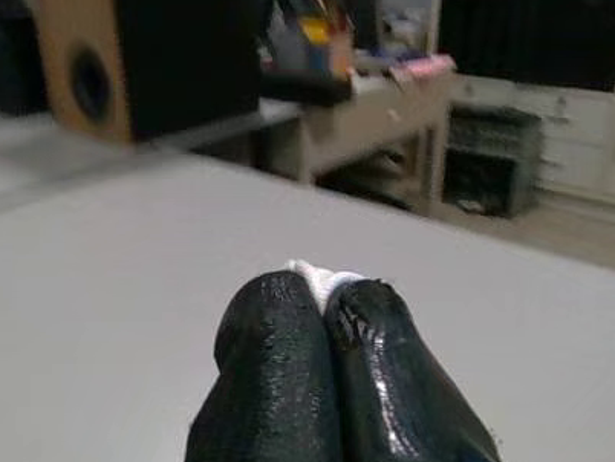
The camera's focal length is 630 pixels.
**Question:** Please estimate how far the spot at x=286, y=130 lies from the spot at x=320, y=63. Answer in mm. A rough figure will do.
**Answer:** 132

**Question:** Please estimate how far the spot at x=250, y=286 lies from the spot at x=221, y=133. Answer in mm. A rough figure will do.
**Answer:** 867

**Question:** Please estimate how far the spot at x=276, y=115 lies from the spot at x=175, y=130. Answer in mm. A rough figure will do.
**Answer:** 202

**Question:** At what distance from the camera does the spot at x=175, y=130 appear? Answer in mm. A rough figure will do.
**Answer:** 872

